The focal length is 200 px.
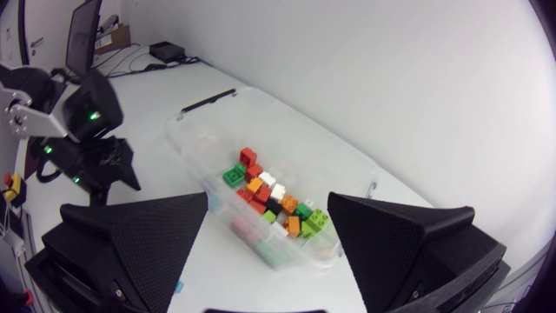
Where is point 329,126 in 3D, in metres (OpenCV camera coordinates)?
(0.192, -0.065, 0.617)

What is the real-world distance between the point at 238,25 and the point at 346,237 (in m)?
0.772

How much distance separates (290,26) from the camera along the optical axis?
0.531 meters

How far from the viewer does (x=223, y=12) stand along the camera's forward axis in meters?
0.653

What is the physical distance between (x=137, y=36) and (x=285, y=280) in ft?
6.782

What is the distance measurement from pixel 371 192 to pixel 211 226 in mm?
275

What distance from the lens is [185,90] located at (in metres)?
0.645

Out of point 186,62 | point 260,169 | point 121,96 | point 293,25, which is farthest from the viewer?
point 186,62

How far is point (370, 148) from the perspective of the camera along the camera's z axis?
55.4cm

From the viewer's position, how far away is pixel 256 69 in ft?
2.286

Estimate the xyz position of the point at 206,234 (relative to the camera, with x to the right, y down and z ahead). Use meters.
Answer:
(-0.115, 0.158, 0.318)

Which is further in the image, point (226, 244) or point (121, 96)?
point (121, 96)

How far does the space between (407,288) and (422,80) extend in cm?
51.5

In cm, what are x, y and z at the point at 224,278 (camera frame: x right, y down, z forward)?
(-7.5, 21.7, 26.6)

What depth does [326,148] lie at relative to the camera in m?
0.304

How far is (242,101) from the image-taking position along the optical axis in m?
0.358

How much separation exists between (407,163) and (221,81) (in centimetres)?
72.1

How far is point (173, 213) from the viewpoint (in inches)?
2.62

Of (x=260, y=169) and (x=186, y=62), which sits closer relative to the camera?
(x=260, y=169)

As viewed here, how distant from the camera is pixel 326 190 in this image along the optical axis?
0.330 m

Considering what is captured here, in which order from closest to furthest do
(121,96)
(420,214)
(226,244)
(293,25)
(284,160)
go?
(420,214), (226,244), (284,160), (293,25), (121,96)

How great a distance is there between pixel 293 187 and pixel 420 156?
39.6cm

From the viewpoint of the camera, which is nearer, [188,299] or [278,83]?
[188,299]
